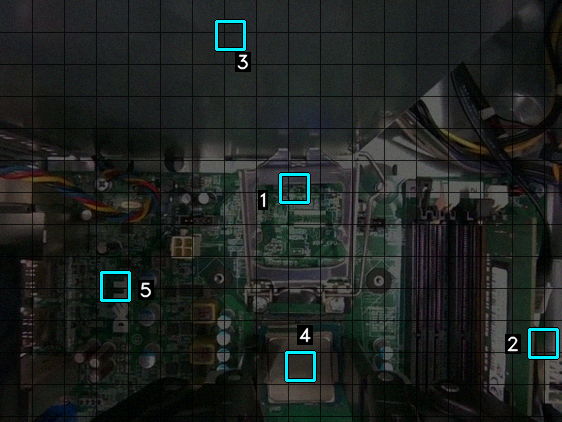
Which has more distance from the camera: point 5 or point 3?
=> Point 5, it's more distant.
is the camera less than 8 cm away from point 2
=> No.
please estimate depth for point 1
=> Its depth is about 16.5 cm.
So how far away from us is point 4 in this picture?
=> Roughly 15.6 cm from the viewpoint.
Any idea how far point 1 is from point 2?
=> About 13.9 cm.
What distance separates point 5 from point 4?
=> roughly 9.5 cm
